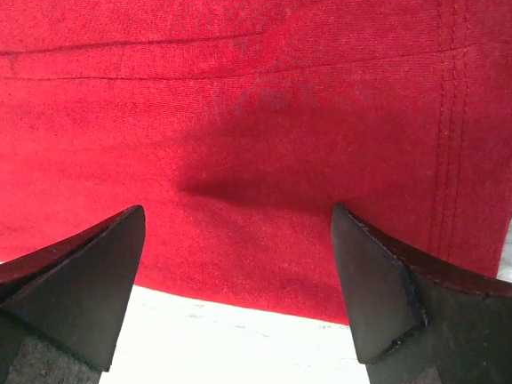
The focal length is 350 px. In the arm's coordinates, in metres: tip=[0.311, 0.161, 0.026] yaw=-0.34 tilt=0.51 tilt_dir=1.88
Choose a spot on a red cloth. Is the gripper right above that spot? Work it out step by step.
Red cloth: pixel (235, 97)
Spot straight below the gripper: (245, 202)
Offset right in the image ≈ -0.003 m
Offset up in the image ≈ 0.049 m
Image right, in the arm's axes = (cos(yaw), sin(yaw)) = (cos(-0.34), sin(-0.34)) = (0.943, -0.333)
Image up, in the arm's axes = (-sin(yaw), cos(yaw)) = (0.333, 0.943)
Move = offset right × image right + offset up × image up = -0.003 × (0.943, -0.333) + 0.049 × (0.333, 0.943) = (0.013, 0.047) m
Goal = tip + move = (0.311, 0.161) + (0.013, 0.047) = (0.324, 0.208) m
Distance to move = √(0.013² + 0.047²) = 0.049 m
Lined up (within 0.02 m)? 0.049 ≥ 0.02, so no
